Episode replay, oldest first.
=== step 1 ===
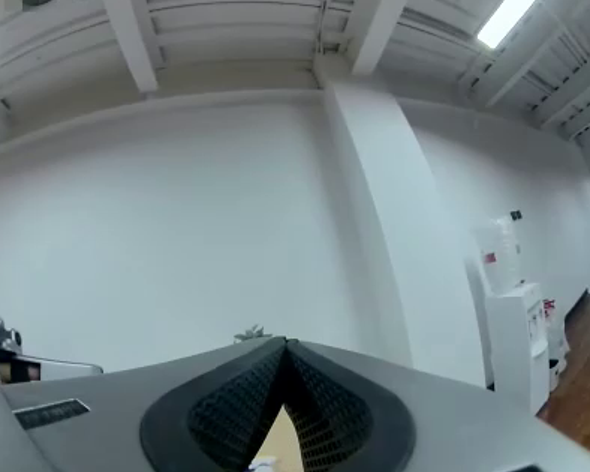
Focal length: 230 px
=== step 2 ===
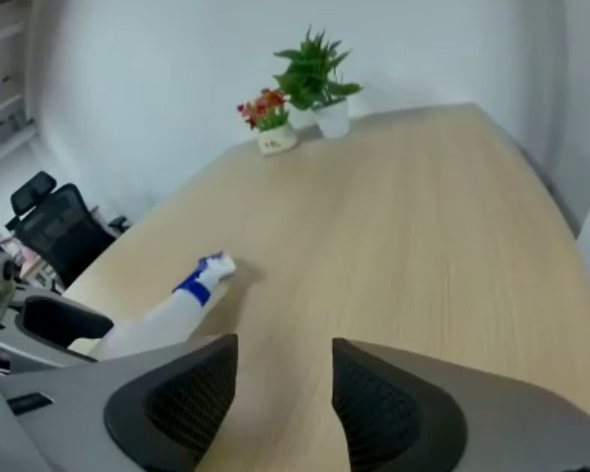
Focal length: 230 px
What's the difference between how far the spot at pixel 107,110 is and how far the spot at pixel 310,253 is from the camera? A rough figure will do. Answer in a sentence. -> My estimate is 80 centimetres.
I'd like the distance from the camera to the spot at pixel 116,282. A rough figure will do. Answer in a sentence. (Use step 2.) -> Its depth is about 44 centimetres.
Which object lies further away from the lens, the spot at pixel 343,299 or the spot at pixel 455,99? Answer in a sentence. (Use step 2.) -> The spot at pixel 455,99 is the farther one.
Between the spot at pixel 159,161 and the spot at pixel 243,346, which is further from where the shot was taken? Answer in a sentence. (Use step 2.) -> It's the spot at pixel 159,161.
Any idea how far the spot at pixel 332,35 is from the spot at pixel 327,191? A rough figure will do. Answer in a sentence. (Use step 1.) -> That's roughly 187 centimetres.
